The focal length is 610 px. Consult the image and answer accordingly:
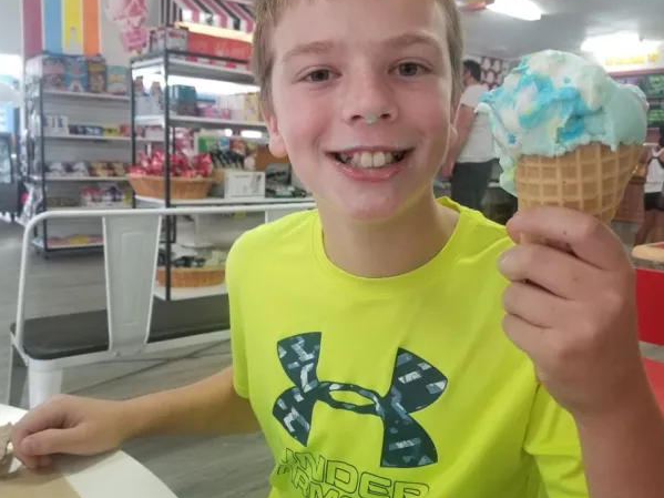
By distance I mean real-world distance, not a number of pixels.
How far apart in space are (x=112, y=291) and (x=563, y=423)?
190cm

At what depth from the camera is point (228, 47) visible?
4972 millimetres

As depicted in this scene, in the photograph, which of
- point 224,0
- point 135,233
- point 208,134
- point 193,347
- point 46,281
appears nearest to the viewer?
point 135,233

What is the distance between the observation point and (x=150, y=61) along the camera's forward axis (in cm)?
495

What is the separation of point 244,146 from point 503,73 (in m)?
10.2

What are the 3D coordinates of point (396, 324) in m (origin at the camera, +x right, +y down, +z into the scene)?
(0.11, 0.13, 1.03)

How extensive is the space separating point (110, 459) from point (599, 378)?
2.51 feet

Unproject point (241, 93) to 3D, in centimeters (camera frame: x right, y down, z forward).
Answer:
(-91, -156, 619)

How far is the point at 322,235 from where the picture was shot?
1199 mm

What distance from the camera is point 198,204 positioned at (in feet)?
15.6

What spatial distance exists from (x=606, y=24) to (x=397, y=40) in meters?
11.0

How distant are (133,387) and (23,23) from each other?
691 centimetres

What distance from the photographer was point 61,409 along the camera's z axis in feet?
3.44

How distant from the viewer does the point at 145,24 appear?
928cm

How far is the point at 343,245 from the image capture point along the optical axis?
110 cm

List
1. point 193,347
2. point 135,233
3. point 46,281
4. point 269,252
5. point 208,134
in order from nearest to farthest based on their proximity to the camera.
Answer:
point 269,252, point 135,233, point 193,347, point 208,134, point 46,281

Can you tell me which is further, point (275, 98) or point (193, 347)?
point (193, 347)

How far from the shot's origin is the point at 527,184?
0.82m

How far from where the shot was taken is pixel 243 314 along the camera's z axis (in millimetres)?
1248

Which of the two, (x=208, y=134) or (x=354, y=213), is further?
(x=208, y=134)

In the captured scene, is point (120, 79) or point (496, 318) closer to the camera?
point (496, 318)

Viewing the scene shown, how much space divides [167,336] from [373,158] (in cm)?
197

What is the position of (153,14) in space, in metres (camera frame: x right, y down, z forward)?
(-2.69, -3.53, 9.35)
